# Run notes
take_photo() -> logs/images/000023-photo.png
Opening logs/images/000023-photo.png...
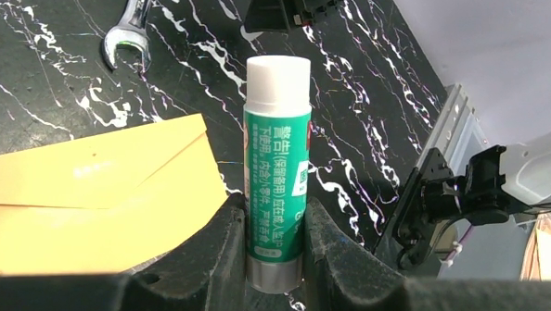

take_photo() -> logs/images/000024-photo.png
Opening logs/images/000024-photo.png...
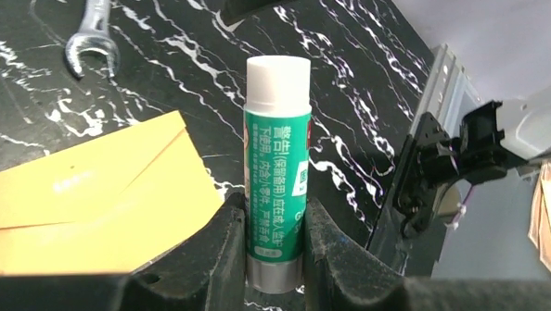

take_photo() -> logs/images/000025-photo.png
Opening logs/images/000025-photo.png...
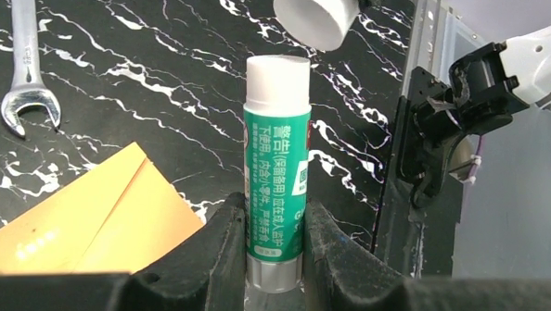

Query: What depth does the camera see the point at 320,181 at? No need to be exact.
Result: 0.45 meters.
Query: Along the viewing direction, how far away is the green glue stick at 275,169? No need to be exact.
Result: 0.11 meters.
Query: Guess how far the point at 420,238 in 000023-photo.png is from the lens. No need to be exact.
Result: 0.57 meters.
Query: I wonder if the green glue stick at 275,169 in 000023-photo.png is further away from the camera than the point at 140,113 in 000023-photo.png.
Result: No.
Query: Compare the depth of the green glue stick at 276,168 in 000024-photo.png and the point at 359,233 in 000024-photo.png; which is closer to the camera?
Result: The green glue stick at 276,168 in 000024-photo.png.
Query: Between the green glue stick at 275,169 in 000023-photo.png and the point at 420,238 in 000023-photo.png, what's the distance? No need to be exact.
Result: 0.52 meters.
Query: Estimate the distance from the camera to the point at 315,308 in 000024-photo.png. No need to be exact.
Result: 0.09 meters.
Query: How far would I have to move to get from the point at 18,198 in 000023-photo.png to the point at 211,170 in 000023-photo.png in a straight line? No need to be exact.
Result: 0.16 meters.
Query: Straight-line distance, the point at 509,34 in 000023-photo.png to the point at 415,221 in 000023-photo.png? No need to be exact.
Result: 0.37 meters.
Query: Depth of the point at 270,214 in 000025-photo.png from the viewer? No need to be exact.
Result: 0.12 meters.
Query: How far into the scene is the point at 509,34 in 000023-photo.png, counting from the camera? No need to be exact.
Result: 0.66 meters.
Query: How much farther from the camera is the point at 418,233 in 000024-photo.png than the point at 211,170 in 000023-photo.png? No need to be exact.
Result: 0.17 meters.
